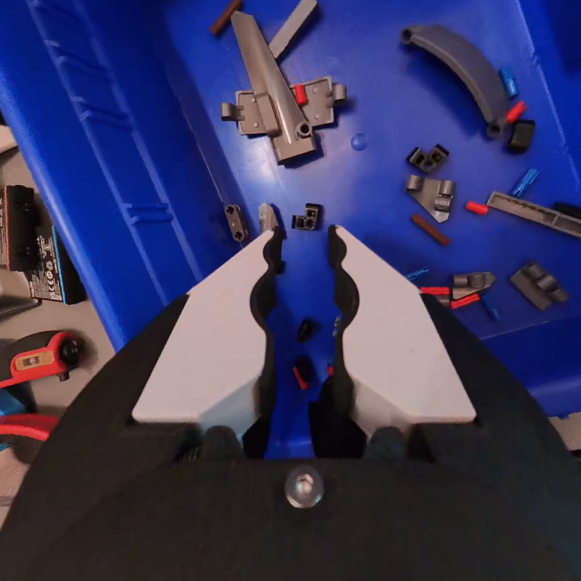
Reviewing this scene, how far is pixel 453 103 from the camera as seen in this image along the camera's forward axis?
15.4cm

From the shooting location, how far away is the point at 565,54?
0.12 m

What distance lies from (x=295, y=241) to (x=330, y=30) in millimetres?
118

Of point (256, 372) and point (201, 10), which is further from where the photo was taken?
point (201, 10)

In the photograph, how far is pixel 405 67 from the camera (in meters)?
0.16

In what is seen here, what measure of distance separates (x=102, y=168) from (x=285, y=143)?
0.307 ft

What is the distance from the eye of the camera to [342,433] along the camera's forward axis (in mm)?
168

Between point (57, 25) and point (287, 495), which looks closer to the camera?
point (287, 495)

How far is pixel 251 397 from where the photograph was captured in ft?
0.24

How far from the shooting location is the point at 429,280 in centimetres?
18.0

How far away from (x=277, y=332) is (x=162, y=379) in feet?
0.47

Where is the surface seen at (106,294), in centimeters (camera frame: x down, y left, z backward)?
(0.1, 6.6, -12.0)

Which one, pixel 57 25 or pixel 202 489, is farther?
pixel 57 25

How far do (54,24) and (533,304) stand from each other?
25.9cm

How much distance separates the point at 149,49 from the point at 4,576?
0.746 ft

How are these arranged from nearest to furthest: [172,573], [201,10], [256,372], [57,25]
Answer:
[172,573]
[256,372]
[57,25]
[201,10]

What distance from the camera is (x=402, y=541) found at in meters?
0.05

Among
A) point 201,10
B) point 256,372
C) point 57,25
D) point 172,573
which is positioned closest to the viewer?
point 172,573

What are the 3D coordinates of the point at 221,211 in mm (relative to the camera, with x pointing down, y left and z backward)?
(-50, 42, -197)

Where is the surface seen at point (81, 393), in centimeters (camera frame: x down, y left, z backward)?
(2.1, 4.4, -7.1)

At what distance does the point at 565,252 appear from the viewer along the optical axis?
15.7 centimetres

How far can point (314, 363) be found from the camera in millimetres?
213

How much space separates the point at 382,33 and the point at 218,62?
0.312 ft
